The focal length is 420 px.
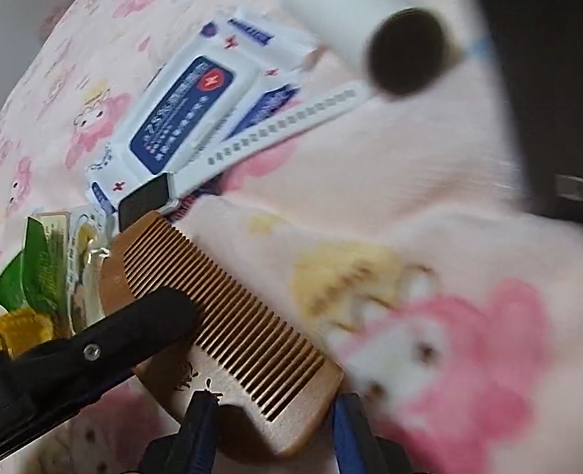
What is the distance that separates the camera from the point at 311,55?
8.31 inches

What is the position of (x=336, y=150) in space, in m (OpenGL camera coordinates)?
(0.019, 0.036, -0.171)

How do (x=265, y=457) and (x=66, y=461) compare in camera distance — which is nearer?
(x=265, y=457)

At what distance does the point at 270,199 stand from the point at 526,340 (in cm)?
11.7

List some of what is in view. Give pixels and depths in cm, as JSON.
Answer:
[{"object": "dark core", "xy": [407, 53], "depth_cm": 16.2}]

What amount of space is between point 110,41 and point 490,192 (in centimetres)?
45.5

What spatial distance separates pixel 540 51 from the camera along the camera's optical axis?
68mm

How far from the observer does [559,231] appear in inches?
4.41

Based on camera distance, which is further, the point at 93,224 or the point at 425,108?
the point at 93,224

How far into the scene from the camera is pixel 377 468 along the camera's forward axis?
0.248 ft

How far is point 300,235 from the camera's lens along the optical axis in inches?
6.33

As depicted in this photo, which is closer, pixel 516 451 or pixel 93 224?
pixel 516 451

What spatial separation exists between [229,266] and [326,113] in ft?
0.26

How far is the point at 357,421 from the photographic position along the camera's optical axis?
0.313 feet

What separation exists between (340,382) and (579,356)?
7.1 centimetres

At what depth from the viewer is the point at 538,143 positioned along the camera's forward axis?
9.4cm

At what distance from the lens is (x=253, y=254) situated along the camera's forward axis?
6.69 inches

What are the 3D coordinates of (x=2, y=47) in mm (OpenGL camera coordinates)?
(-1473, 1059, -1679)
